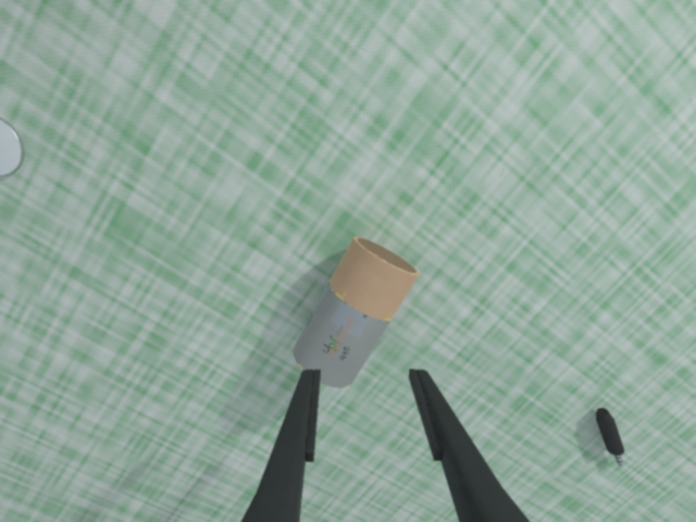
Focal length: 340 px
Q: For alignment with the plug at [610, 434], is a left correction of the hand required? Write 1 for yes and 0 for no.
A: 0
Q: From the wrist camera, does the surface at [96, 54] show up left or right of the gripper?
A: left
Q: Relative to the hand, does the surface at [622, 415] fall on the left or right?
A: right
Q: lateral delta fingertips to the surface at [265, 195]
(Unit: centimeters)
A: 4.2 centimeters left
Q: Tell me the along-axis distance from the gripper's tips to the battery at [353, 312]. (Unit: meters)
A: 0.023 meters
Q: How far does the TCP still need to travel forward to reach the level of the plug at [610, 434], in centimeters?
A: 4.9 centimeters
